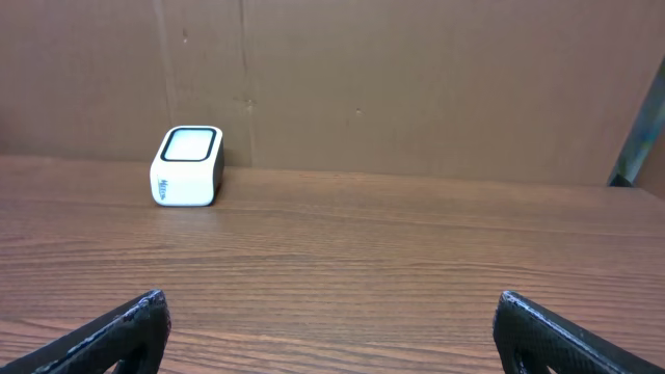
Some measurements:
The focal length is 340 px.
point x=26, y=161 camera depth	63.8 centimeters
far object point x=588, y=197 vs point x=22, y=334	point x=588, y=197
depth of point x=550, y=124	58.8 centimeters
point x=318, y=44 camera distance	55.4 centimeters
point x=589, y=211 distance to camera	54.2 centimeters
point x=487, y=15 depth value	52.1 centimeters
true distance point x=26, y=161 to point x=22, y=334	49.3 centimeters
